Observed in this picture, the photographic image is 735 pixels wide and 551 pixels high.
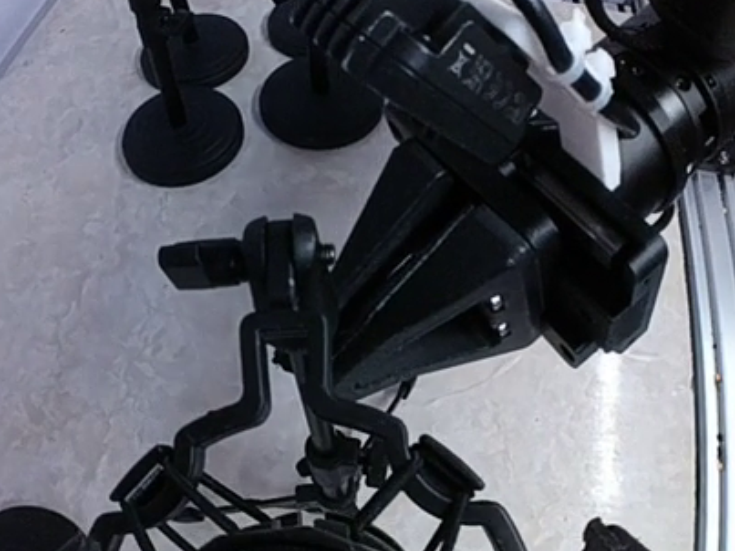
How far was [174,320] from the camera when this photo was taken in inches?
18.57

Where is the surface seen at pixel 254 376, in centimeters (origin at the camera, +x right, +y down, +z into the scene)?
(-2.5, 2.3, 14.1)

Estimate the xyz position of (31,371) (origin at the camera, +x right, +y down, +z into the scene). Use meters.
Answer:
(-0.256, 0.076, 0.446)

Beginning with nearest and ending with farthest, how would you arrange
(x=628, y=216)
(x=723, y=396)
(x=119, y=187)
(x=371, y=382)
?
1. (x=628, y=216)
2. (x=371, y=382)
3. (x=723, y=396)
4. (x=119, y=187)

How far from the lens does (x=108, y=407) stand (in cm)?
43.5

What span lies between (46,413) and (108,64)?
0.375 metres

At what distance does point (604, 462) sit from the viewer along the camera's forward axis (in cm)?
42.2

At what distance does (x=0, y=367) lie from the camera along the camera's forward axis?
44.5 centimetres

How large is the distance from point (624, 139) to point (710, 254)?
16.14 inches

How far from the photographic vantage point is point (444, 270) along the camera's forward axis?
171 mm

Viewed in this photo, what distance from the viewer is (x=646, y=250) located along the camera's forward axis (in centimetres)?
15.5

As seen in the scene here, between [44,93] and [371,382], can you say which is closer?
[371,382]

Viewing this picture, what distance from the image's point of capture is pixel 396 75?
0.366 feet

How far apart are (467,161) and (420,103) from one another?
5.9 cm

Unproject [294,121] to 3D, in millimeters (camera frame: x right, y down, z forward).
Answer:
(-64, -136, 558)

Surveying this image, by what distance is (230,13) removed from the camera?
656 mm

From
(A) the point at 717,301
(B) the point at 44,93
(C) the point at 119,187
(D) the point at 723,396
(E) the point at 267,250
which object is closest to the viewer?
(E) the point at 267,250

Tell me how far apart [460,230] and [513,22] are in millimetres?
65

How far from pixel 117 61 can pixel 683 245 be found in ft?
1.911

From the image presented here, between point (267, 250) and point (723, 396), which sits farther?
point (723, 396)

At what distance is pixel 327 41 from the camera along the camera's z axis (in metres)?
0.112

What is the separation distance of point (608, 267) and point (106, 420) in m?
0.380

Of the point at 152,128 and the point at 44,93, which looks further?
the point at 44,93
